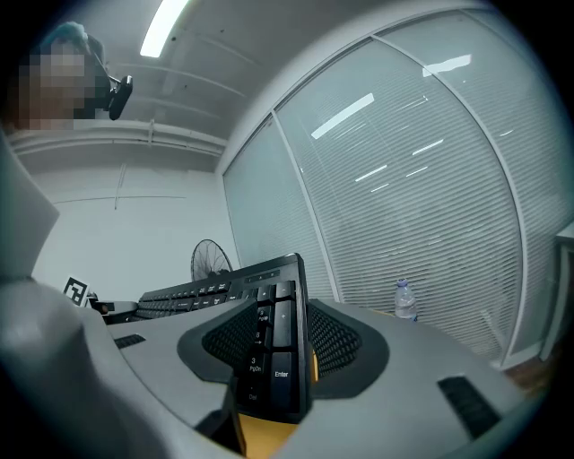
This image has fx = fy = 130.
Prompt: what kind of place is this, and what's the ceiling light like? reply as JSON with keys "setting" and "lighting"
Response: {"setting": "indoor room, looks like an office or lab", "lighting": "long bright strip light"}

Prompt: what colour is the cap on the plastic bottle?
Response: The bottle cap is blue.

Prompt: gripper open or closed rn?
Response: closed on an object

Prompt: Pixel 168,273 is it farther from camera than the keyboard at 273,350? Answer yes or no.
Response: yes

